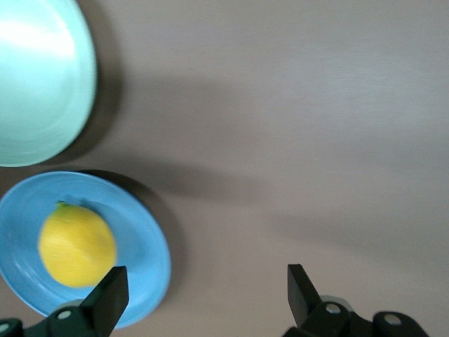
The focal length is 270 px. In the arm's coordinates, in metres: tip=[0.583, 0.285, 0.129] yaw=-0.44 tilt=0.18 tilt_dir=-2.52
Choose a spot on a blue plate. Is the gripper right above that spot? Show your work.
Blue plate: pixel (30, 201)
Spot straight below the gripper: (225, 193)
Error right in the image: about -0.211 m
Error up in the image: about -0.008 m
Image right, in the arm's axes = (cos(yaw), sin(yaw)) = (cos(-0.44), sin(-0.44)) = (0.905, -0.426)
Image up, in the arm's axes = (-sin(yaw), cos(yaw)) = (0.426, 0.905)
Move = error right * image right + error up * image up = -0.211 * (0.905, -0.426) + (-0.008) * (0.426, 0.905) = (-0.194, 0.083) m
New position = tip + move = (0.583, 0.285) + (-0.194, 0.083) = (0.389, 0.368) m
Length of the move = sqrt((-0.194)^2 + 0.083^2) = 0.211 m
Lined up (within 0.02 m)? 0.211 >= 0.02, so no
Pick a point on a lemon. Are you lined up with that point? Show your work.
Lemon: pixel (77, 246)
Spot straight below the gripper: (225, 193)
Error right in the image: about -0.140 m
Error up in the image: about -0.037 m
Image right, in the arm's axes = (cos(yaw), sin(yaw)) = (cos(-0.44), sin(-0.44)) = (0.905, -0.426)
Image up, in the arm's axes = (-sin(yaw), cos(yaw)) = (0.426, 0.905)
Move = error right * image right + error up * image up = -0.140 * (0.905, -0.426) + (-0.037) * (0.426, 0.905) = (-0.142, 0.026) m
New position = tip + move = (0.583, 0.285) + (-0.142, 0.026) = (0.441, 0.311) m
Length of the move = sqrt((-0.142)^2 + 0.026^2) = 0.144 m
Lined up (within 0.02 m)? 0.144 >= 0.02, so no
